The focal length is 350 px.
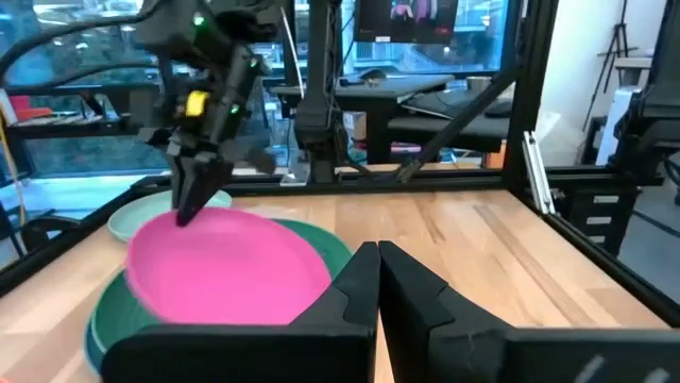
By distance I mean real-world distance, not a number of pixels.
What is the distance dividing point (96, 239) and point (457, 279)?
0.508 meters

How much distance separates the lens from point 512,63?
56.7 centimetres

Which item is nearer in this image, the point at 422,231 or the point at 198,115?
the point at 198,115

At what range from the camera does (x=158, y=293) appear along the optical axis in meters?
0.297

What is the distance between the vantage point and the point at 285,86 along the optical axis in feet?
3.480

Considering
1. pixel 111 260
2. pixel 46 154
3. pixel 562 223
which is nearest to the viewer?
pixel 111 260

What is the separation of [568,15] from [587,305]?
3.294m

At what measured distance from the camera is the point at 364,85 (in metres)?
1.046

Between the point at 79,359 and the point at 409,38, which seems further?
the point at 409,38

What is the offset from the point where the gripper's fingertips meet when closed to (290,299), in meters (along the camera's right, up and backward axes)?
(-0.063, -0.086, -0.235)

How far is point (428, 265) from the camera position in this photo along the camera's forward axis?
422 millimetres

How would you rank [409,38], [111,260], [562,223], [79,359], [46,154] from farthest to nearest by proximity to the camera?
[46,154] > [409,38] > [562,223] > [111,260] > [79,359]

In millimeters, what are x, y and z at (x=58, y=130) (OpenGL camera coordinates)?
(-1392, 316, -1668)

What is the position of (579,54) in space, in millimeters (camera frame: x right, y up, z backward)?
(1992, 1179, -2866)

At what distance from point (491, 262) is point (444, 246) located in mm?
62

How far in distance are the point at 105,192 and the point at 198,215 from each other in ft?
9.763

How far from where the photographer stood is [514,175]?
2.037ft

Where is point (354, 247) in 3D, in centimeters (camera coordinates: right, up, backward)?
(1.5, -7.1, -46.6)

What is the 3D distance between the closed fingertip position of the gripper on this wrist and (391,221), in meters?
0.430

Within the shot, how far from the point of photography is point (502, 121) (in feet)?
2.922

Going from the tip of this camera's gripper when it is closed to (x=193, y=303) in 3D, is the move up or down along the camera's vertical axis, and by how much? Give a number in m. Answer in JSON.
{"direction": "down", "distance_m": 0.079}

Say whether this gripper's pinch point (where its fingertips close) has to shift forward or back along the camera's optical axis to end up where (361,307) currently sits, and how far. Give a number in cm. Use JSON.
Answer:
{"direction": "back", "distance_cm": 4.6}

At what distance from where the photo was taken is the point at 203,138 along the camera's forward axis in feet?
1.203

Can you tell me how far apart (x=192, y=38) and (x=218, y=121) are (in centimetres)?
8.1

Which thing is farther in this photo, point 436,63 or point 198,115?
point 436,63

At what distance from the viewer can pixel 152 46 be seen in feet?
1.057

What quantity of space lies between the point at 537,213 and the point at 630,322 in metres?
0.246
